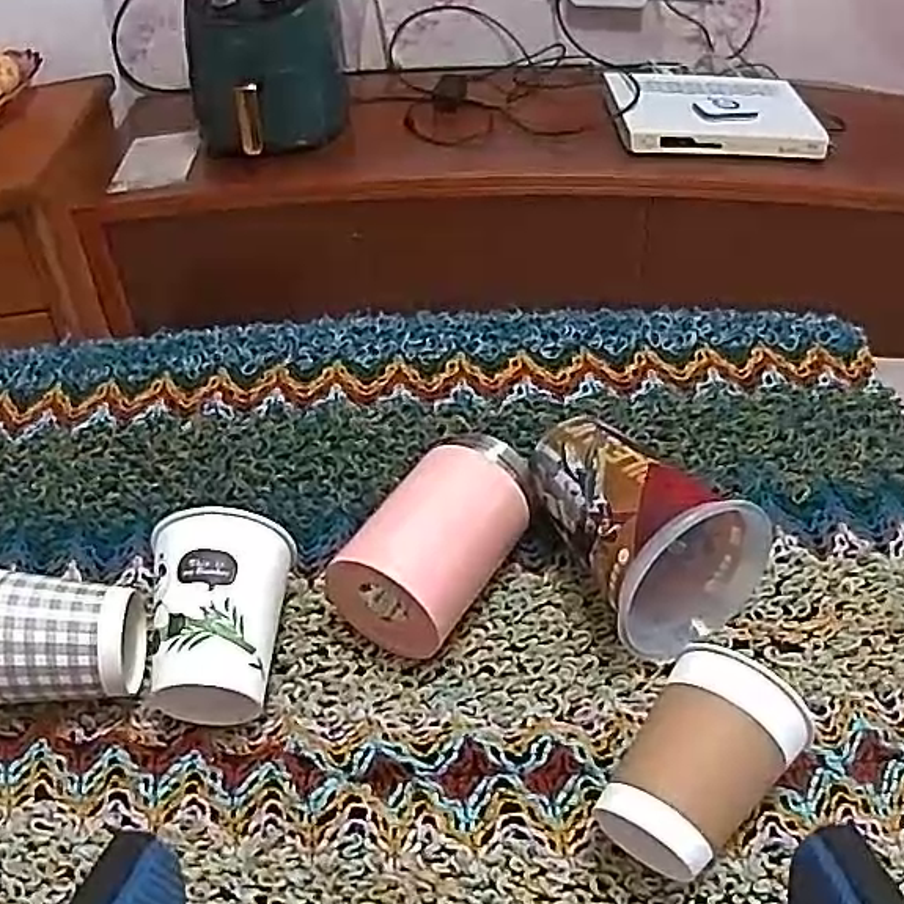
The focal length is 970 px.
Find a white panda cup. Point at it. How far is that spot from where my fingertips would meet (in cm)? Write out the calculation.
Where the fingertips would meet: pixel (498, 851), depth ~ 12.9 cm
White panda cup: pixel (225, 563), depth ~ 43.5 cm
Forward = object depth - fingertip depth = 43.5 - 12.9 = 30.6 cm
Right of the fingertips ~ -12.3 cm
Down from the fingertips ~ -4.6 cm
Distance = sqrt(forward**2 + right**2 + down**2) = sqrt(30.6**2 + (-12.3)**2 + (-4.6)**2) = 33.3 cm
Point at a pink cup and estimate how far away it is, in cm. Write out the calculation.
Position in the image: (453, 521)
Opposite edges: (364, 635), (503, 443)
Apparent size = sqrt((503 - 364)**2 + (635 - 443)**2) = 237 px
Real size ~ 11.8 cm
Distance from the camera = focal length * real size / apparent size = 970 * 11.8 / 237 = 48.3 cm
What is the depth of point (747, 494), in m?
0.540
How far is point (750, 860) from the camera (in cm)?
41.4
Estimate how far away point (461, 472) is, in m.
0.471
